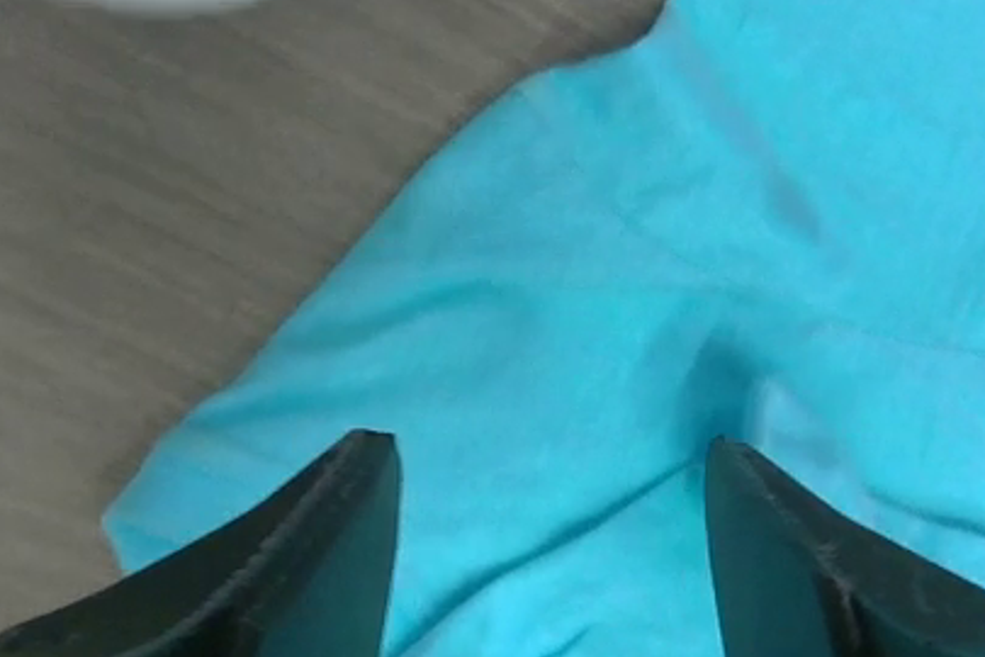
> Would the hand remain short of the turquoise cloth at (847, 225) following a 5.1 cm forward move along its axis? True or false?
true
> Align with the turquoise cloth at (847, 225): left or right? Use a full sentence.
From the hand's current position, the turquoise cloth at (847, 225) is to the right.
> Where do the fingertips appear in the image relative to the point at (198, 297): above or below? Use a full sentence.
In the image, the fingertips are below the point at (198, 297).
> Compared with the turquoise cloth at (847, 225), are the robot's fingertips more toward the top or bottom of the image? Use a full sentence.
The robot's fingertips are closer to the bottom edge than the turquoise cloth at (847, 225).
